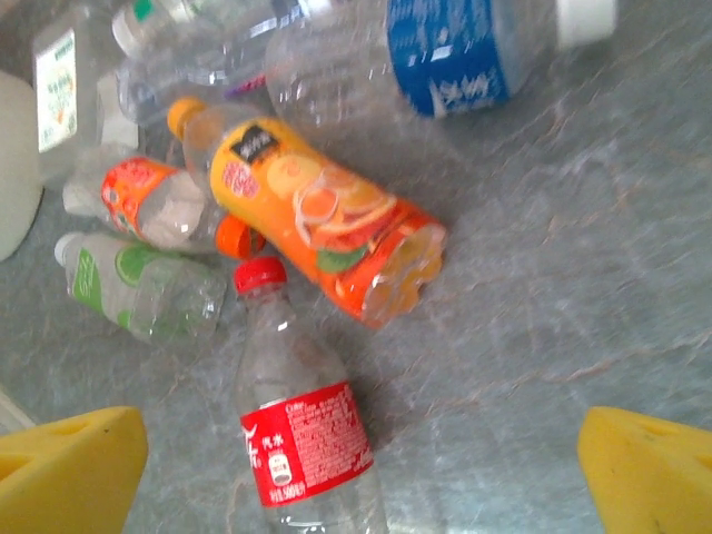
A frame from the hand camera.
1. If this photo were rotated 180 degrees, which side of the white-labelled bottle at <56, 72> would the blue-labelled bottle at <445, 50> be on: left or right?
left
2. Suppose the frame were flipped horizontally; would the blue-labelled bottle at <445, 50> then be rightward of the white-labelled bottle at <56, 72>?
no
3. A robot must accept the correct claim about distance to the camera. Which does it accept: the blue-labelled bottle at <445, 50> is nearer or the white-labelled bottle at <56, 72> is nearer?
the blue-labelled bottle is nearer
